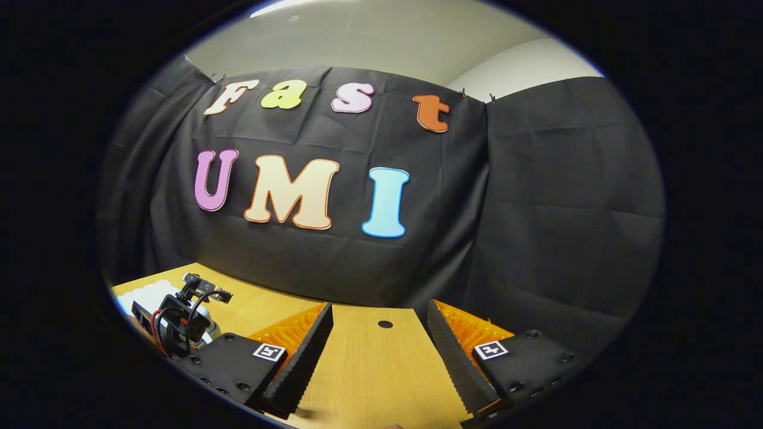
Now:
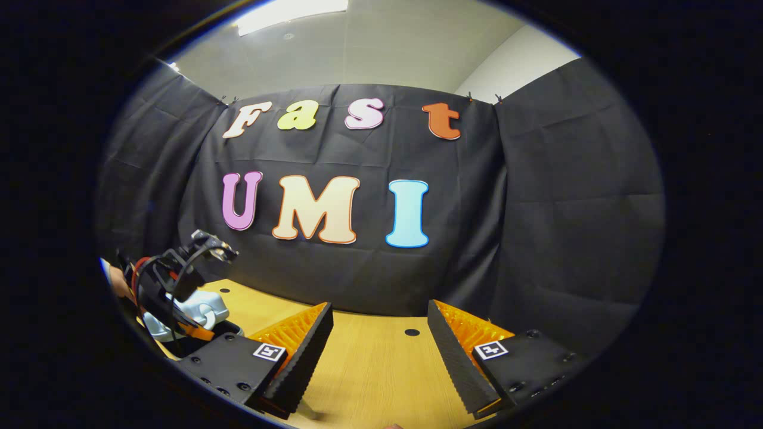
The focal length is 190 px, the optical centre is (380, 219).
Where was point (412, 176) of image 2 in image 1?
[394, 165]
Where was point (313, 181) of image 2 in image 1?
[290, 162]
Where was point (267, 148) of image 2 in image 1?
[247, 125]
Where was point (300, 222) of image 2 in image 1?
[274, 205]
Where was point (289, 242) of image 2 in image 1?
[261, 226]
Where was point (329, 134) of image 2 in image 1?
[313, 115]
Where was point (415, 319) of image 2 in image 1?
[388, 310]
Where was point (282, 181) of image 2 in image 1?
[259, 160]
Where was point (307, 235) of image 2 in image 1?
[281, 218]
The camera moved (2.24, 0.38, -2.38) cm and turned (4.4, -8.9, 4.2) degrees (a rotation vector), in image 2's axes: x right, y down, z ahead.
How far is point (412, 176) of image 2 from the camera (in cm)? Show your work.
Match in image 1: (394, 165)
Lens distortion: too large to triangulate
Estimated depth ≈ 76.8 cm
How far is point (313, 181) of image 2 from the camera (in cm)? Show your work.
Match in image 1: (290, 162)
Lens distortion: too large to triangulate
Estimated depth ≈ 74.7 cm
